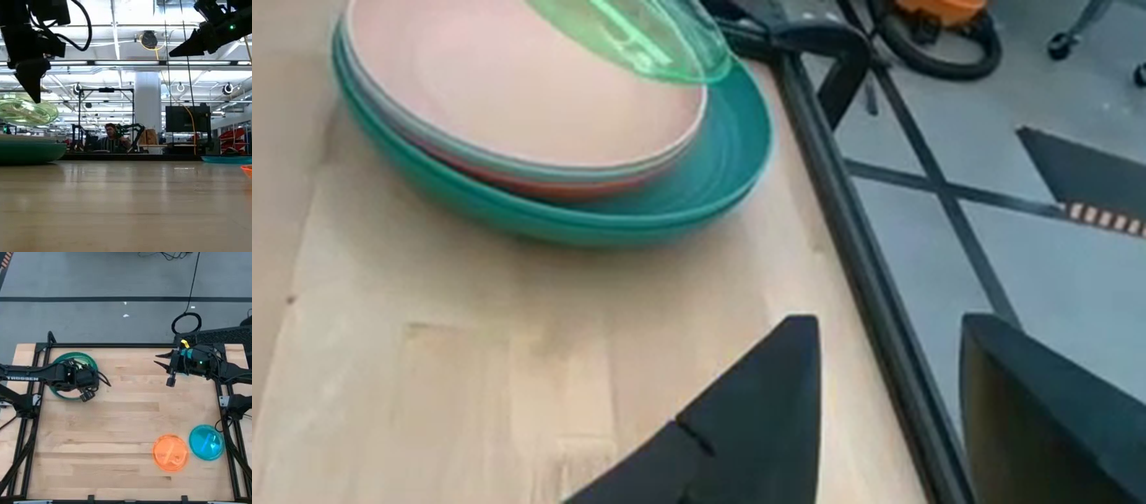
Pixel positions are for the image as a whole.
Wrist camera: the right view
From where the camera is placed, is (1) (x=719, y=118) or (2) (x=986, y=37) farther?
(2) (x=986, y=37)

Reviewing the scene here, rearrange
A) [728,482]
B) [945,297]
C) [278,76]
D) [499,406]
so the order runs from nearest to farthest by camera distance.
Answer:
[728,482]
[499,406]
[278,76]
[945,297]

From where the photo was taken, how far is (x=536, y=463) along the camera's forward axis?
14.62 inches

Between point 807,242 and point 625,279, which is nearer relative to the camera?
point 625,279

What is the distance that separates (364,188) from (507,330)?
111 millimetres

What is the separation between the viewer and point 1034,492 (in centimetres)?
7.8

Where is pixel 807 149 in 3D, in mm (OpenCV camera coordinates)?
(80, -76, 611)

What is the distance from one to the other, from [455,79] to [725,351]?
0.206 m

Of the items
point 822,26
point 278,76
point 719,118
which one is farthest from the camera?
point 822,26

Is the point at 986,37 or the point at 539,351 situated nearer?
the point at 539,351

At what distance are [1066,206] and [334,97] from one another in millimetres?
2498

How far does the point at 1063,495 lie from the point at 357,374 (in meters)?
0.350

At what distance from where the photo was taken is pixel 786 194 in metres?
0.577

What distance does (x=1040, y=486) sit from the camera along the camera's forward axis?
0.076 m

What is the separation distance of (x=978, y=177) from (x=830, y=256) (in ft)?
6.963

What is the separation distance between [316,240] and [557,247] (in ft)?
0.373

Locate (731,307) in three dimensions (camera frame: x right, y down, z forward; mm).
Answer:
(20, 31, 478)

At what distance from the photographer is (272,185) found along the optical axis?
430 mm

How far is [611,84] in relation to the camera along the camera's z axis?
0.503m

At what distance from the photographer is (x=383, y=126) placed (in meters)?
0.421

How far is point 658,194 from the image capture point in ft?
1.558

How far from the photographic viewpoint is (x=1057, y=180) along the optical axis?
2669mm

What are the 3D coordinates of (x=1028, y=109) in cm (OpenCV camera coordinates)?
(123.4, -53.1, 300.5)
